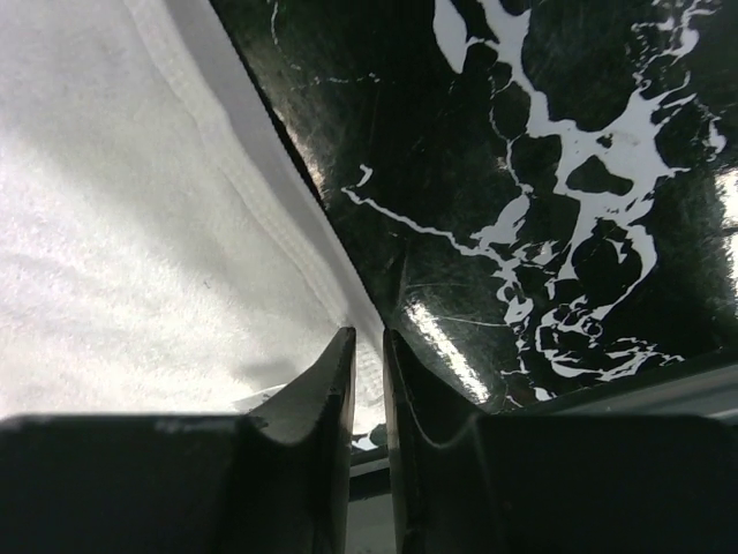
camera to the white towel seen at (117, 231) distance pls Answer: 13.8 cm
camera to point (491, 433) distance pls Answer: 3.4 cm
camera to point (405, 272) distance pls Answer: 14.4 cm
